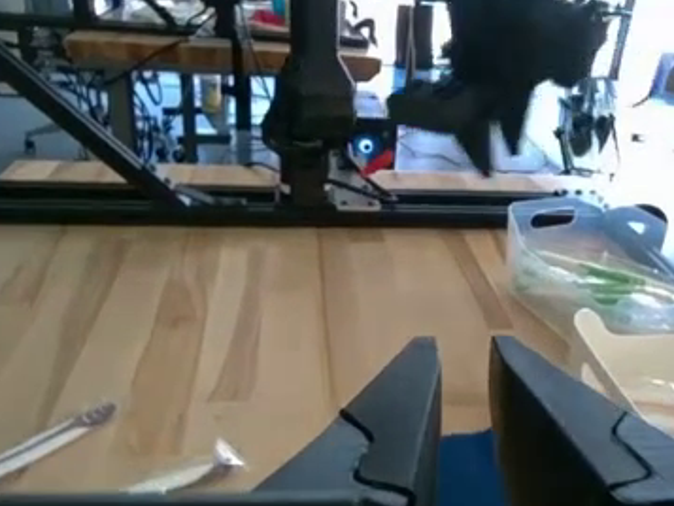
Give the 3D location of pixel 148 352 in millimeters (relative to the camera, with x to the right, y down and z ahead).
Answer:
(-142, 76, 490)

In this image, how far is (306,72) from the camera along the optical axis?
622mm

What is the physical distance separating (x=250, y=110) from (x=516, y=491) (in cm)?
165.2

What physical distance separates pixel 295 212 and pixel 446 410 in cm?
32.4

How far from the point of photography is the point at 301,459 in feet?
0.215

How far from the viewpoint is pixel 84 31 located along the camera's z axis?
5.406ft

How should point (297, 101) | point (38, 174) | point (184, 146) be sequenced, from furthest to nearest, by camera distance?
point (184, 146)
point (38, 174)
point (297, 101)

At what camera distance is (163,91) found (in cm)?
291.6

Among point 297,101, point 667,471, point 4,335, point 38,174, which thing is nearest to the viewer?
point 667,471

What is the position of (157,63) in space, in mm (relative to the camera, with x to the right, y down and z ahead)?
(-435, -468, 1588)

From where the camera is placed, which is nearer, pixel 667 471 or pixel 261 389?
pixel 667 471

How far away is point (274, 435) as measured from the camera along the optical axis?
0.415 meters

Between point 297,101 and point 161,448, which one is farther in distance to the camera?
point 297,101

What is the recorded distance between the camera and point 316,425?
1.385 feet

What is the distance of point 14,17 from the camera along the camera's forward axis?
1.652m

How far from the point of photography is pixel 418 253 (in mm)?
649

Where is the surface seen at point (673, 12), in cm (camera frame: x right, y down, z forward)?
(223.2, -160.9, 384.2)

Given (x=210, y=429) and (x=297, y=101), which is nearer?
(x=210, y=429)

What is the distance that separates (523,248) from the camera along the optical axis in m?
0.569

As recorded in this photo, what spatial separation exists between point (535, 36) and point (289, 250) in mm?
348

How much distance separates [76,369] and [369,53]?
131.3cm

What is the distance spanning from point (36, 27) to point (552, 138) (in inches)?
99.89

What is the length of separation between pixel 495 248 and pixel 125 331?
382 millimetres
